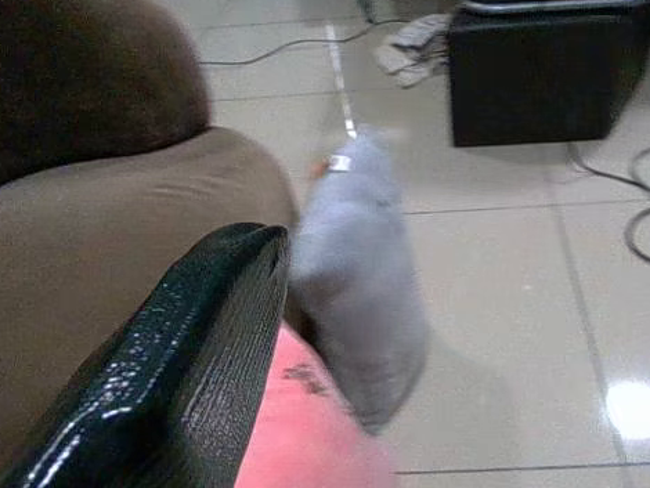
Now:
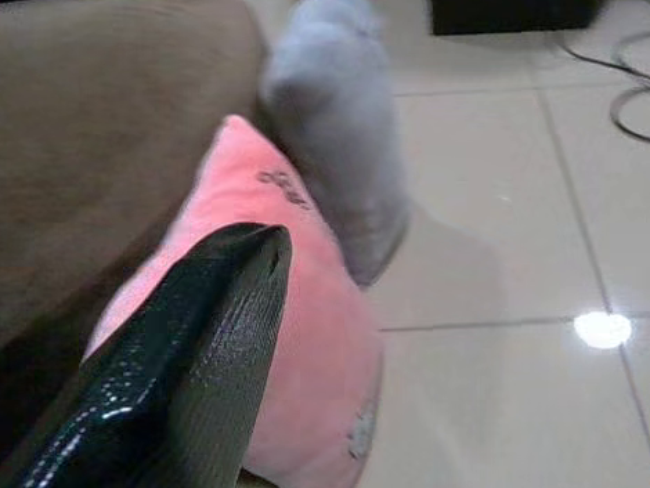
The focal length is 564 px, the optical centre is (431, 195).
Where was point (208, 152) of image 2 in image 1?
hidden
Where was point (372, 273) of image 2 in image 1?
[390, 411]
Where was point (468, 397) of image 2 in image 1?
out of view
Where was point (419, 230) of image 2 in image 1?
[437, 363]
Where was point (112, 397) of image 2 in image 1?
on the gripper
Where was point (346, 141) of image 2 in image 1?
[365, 310]
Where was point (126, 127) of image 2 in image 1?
hidden
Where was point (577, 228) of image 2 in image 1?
[591, 364]
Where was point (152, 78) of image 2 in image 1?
hidden
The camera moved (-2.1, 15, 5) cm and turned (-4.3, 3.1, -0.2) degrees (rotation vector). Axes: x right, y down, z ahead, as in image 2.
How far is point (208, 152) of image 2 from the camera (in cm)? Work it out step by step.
Match in image 1: hidden, so can't triangulate
Depth by eye ≈ 52.6 cm
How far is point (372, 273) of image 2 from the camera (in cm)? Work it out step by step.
Match in image 1: (390, 411)
Lens distortion: small
Without the rotation = (390, 411) rotated by (4.3, -3.1, 0.2) degrees = (360, 365)
Parallax in y = 365 − 273 = 92 px
Pixels from centre = 365 − 195 = 170 px
Depth = (focal length × move down − pixels from centre × move ahead) / parallax = (564 × 15 − 170 × 5) / 92 = (8460 − 850) / 92 = 7610 / 92 = 82.7 cm
